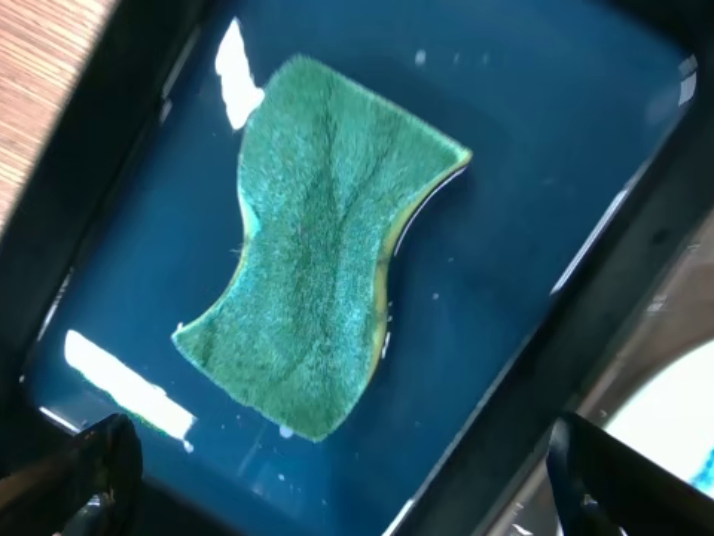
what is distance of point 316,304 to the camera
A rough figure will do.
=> 163 mm.
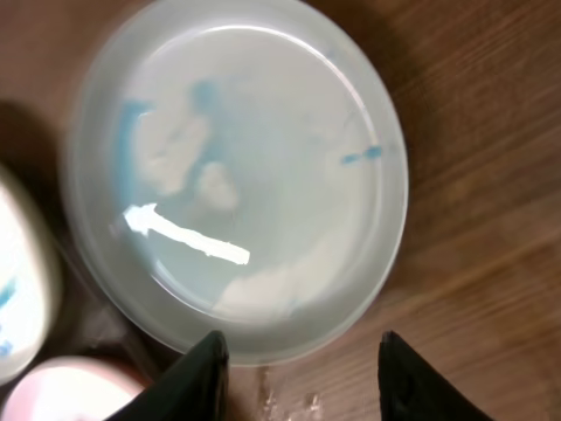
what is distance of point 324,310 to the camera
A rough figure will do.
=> 212 mm.
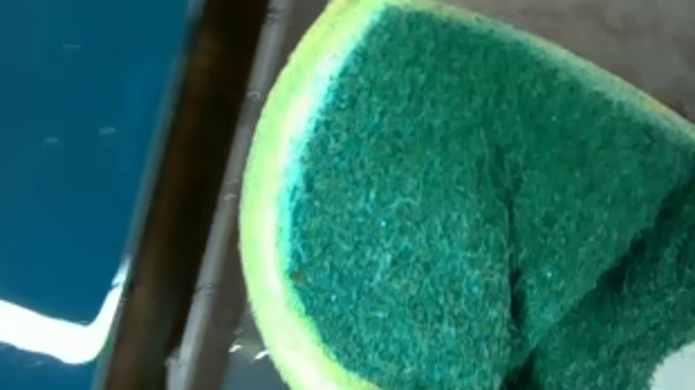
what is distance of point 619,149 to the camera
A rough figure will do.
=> 86 mm.
